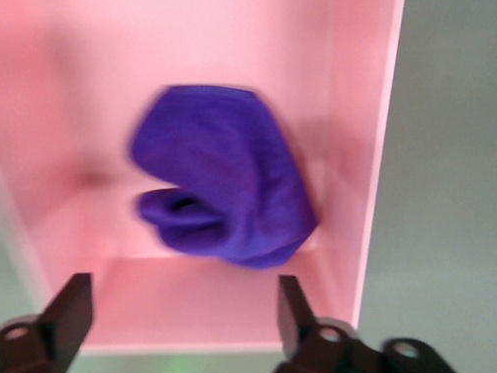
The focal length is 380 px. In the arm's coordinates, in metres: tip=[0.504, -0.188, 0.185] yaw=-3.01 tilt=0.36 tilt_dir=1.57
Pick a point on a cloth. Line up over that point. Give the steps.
Cloth: pixel (226, 174)
Where the gripper would land: (208, 127)
Error right in the picture ≈ 0.015 m
Error up in the picture ≈ -0.024 m
Picture right, in the arm's axes = (cos(yaw), sin(yaw)) = (cos(-3.01), sin(-3.01)) = (-0.991, -0.131)
Picture up, in the arm's axes = (-sin(yaw), cos(yaw)) = (0.131, -0.991)
Move = error right × picture right + error up × picture up = 0.015 × (-0.991, -0.131) + (-0.024) × (0.131, -0.991) = (-0.018, 0.022) m
Target = tip + move = (0.504, -0.188) + (-0.018, 0.022) = (0.486, -0.166) m
Distance to move = √((-0.018)² + 0.022²) = 0.028 m
Lined up already (within 0.02 m)? 0.028 ≥ 0.02, so no
